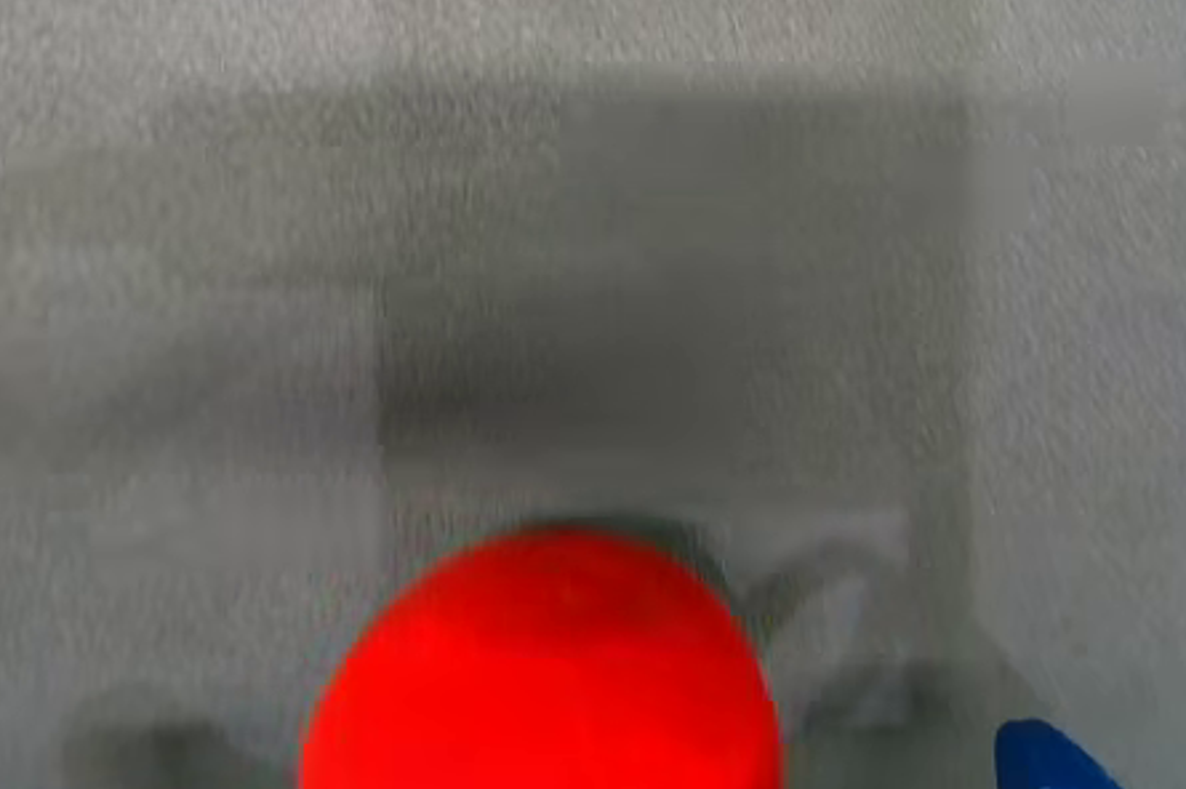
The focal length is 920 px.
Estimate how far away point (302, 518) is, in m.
0.08
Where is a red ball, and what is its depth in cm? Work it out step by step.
Pixel: (545, 739)
Edge pixels: (313, 721), (776, 721)
Size in the image = 776 - 313 = 463 px
Actual size: about 3.2 cm
Depth = focal length * actual size / size in the image = 920 * 3.2 / 463 = 6.4 cm
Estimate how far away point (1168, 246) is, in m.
0.09
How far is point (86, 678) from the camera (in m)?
0.08
